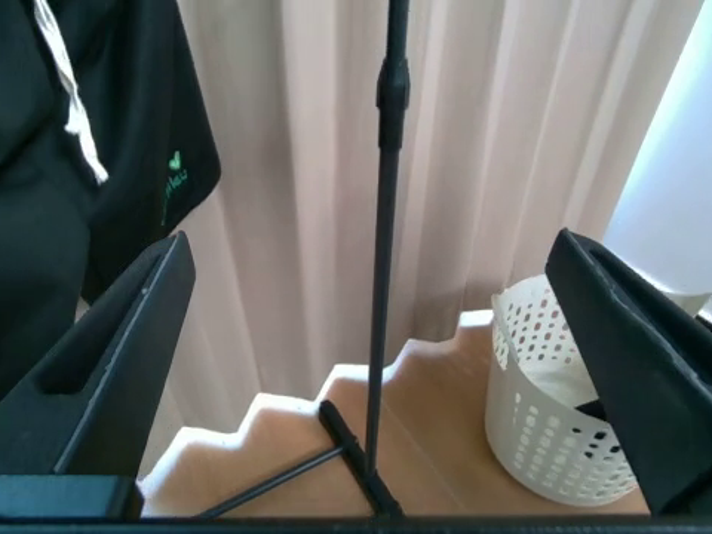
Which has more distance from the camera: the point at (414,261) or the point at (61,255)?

the point at (414,261)

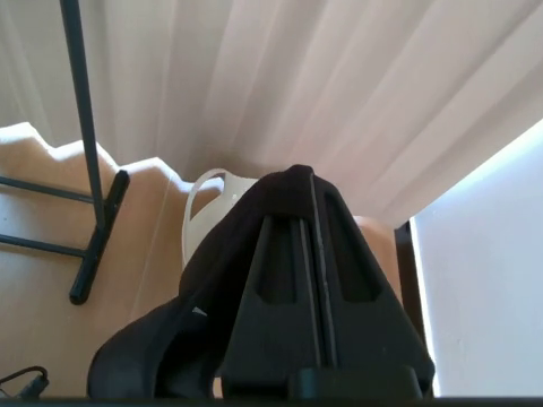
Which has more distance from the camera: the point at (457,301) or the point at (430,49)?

the point at (457,301)

